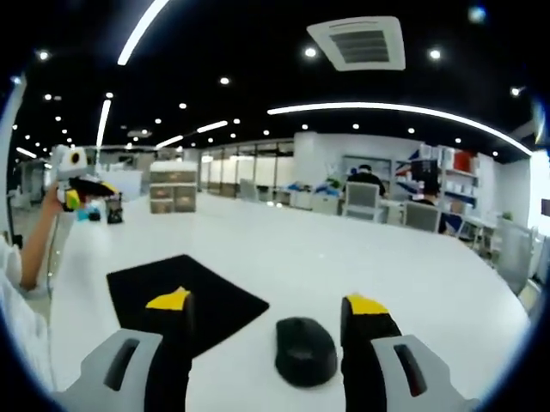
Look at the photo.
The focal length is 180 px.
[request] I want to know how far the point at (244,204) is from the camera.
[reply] 1179 mm
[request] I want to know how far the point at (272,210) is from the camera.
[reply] 1023 mm
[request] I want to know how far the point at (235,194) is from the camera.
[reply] 5685 mm
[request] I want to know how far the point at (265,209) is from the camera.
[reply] 1033 mm
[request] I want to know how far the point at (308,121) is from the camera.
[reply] 4575 mm
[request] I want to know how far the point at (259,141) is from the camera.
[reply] 5672 mm
